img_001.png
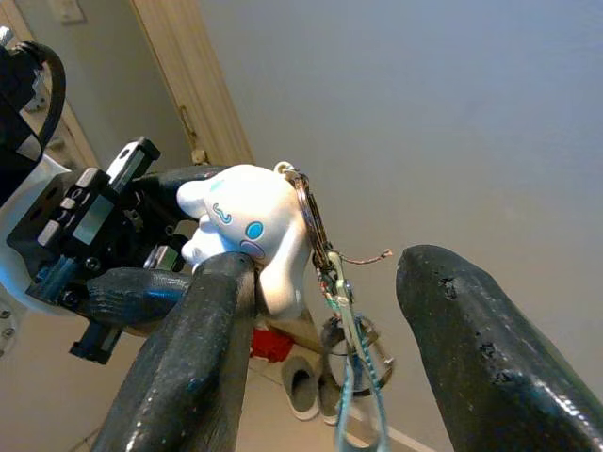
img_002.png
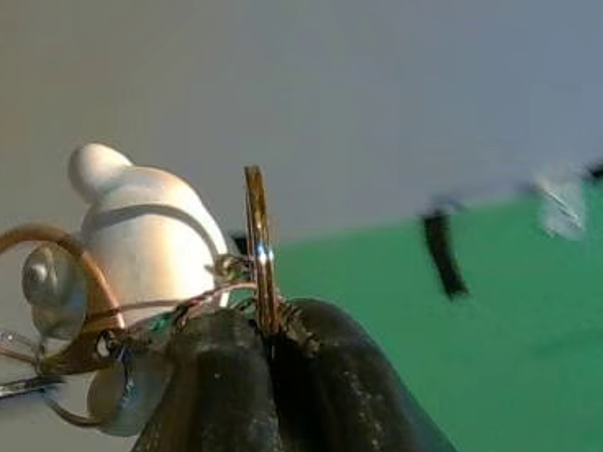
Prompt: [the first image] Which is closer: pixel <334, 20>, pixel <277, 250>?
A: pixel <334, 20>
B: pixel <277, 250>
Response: B

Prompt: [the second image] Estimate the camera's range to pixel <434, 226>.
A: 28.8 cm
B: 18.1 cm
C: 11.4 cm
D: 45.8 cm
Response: D

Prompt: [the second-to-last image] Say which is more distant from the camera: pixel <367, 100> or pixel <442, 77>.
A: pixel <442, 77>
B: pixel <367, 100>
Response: B

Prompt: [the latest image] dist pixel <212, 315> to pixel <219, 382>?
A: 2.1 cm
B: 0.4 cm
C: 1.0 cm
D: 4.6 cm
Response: A

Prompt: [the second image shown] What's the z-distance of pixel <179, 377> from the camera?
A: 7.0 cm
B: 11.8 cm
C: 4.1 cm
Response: A

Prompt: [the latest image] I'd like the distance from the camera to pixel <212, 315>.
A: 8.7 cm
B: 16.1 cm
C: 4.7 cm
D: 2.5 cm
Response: A

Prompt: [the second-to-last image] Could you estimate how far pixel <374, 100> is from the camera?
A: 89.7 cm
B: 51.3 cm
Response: B

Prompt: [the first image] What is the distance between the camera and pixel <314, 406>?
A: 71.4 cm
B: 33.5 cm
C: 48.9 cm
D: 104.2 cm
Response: D

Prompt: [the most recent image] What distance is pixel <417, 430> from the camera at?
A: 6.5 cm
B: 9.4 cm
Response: A

